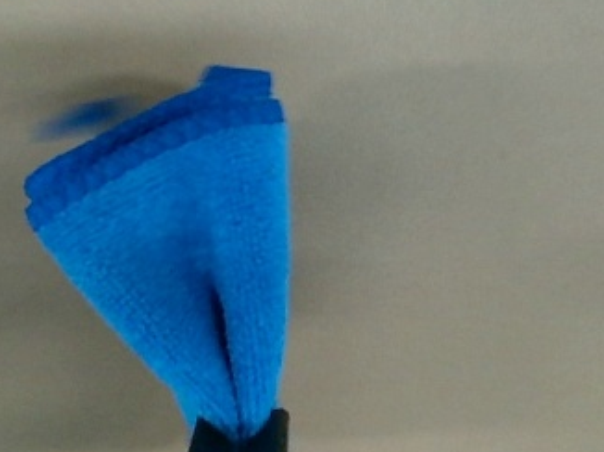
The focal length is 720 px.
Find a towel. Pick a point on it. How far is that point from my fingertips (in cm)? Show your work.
Where the fingertips would meet: at (242, 447), depth ≈ 16.4 cm
Towel: at (160, 215), depth ≈ 15.5 cm
Ahead = object depth - fingertip depth = 15.5 - 16.4 = -0.9 cm
Right of the fingertips ≈ -1.7 cm
Down from the fingertips ≈ -5.3 cm
Total distance = √(ahead² + right² + down²) = √((-0.9)² + (-1.7)² + (-5.3)²) = 5.6 cm
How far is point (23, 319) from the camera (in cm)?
27.2
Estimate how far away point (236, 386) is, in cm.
15.4
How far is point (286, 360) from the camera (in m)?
0.286
